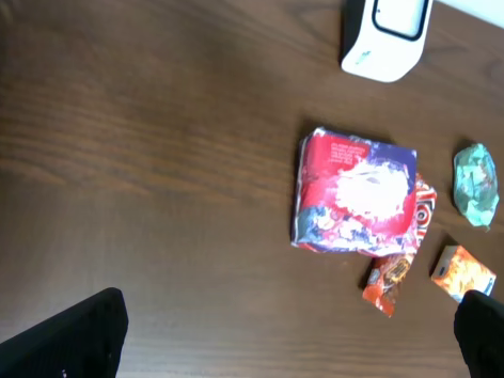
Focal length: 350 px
For a robot that picked up the teal packet @ x=476, y=197, which way would it carry it to reach the red snack packet @ x=391, y=266, left or right in the frame?
Options: left | right
Answer:
left
To place the red snack packet @ x=391, y=266 at the teal packet @ x=476, y=197, would a person move it down or up in the picture?
Options: down | up
Answer:
up
